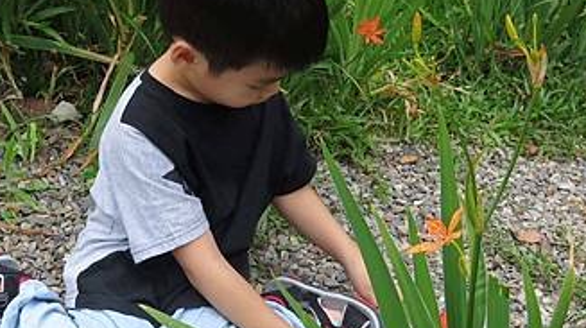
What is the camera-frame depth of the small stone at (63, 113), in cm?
254.5
